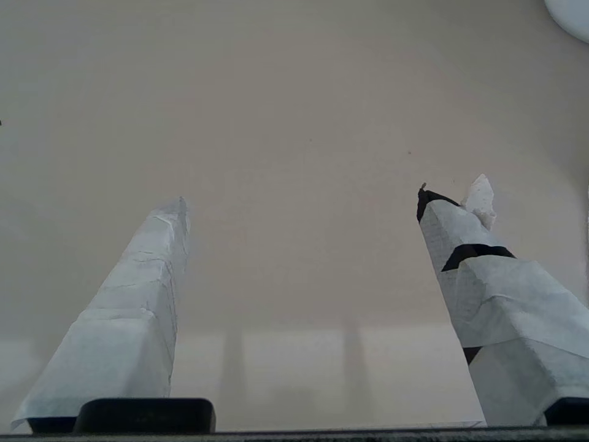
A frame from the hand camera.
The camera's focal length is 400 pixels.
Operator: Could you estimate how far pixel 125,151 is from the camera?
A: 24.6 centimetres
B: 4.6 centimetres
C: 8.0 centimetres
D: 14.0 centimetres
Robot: A
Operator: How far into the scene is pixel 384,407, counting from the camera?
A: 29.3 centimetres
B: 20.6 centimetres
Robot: B
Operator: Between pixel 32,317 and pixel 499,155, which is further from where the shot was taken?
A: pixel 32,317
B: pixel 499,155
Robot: B
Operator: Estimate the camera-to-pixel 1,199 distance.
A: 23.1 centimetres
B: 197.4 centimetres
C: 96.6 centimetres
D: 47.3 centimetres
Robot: A
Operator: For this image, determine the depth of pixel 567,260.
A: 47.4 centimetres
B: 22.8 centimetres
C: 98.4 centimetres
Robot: B
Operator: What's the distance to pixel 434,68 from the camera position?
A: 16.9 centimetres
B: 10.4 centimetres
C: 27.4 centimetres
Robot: C
